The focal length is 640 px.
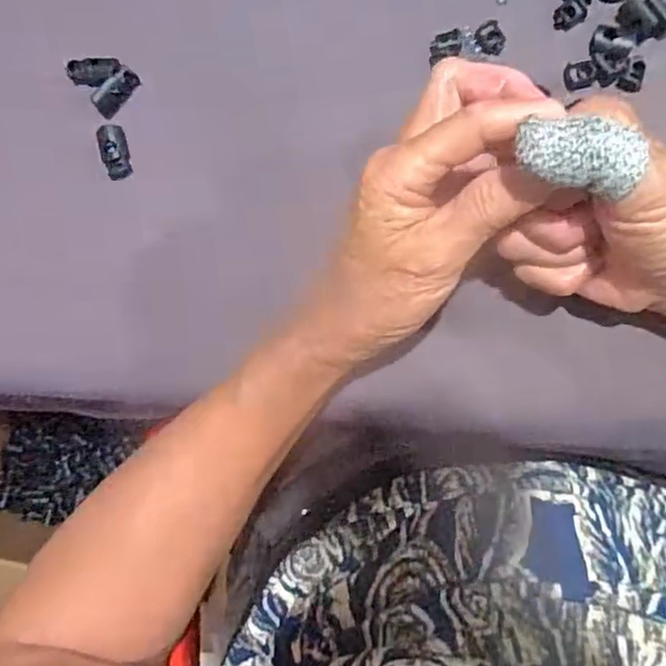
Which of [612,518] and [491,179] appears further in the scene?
[612,518]

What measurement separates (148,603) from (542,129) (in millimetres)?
273

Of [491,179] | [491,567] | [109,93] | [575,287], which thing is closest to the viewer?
[491,179]

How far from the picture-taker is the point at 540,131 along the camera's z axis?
21.2 cm

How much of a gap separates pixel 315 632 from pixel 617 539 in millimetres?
151

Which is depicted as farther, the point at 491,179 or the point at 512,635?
the point at 512,635

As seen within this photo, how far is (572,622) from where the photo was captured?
27.6 centimetres

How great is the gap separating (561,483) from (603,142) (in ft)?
0.610

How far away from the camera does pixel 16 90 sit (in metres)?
0.437

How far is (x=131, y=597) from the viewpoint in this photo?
1.024 ft

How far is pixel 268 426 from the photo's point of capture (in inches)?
11.64

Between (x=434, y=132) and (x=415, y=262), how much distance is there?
50mm

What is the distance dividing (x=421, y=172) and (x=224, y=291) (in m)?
0.160

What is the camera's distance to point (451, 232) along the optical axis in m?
0.242

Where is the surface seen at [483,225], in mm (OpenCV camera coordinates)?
(58, -41, 242)

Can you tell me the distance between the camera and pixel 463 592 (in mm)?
296

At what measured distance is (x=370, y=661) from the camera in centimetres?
26.3

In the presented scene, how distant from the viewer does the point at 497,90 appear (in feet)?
0.831

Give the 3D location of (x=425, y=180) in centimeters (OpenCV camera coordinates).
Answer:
(3.6, -5.9, 24.2)

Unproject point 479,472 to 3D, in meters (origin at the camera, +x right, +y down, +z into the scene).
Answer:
(0.077, 0.072, 0.339)

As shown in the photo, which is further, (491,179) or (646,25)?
(646,25)

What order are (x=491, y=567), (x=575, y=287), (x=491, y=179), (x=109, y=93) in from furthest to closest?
(x=109, y=93) → (x=491, y=567) → (x=575, y=287) → (x=491, y=179)

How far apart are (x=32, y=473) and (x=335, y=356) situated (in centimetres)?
72.4
